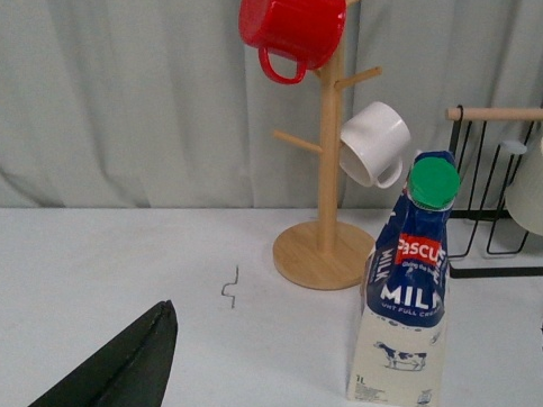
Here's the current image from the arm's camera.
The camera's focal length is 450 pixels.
### How far is it from the fingertips to the cup at (291, 18)?
12.1 inches

### How far is it from the fingertips to the green cap?
7.3 inches

